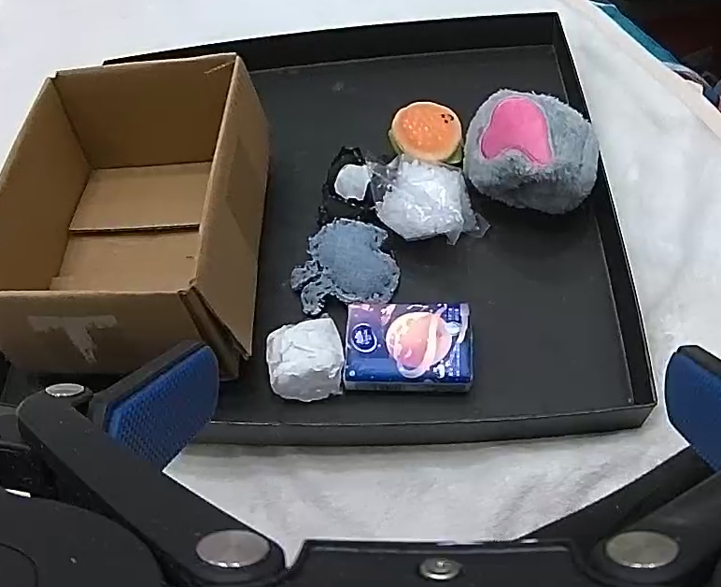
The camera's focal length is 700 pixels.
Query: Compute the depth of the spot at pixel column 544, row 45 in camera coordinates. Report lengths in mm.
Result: 522 millimeters
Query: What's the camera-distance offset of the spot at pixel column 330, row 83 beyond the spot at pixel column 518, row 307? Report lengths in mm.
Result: 130 millimeters
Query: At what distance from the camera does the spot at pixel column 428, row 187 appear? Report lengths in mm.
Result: 406 millimeters
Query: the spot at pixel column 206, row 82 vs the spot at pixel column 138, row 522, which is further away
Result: the spot at pixel column 206, row 82
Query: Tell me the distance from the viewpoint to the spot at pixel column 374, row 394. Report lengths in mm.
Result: 383 millimeters
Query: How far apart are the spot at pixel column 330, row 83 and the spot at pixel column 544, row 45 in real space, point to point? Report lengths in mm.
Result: 176 millimeters
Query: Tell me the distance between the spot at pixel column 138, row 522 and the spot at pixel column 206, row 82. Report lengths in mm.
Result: 408 millimeters
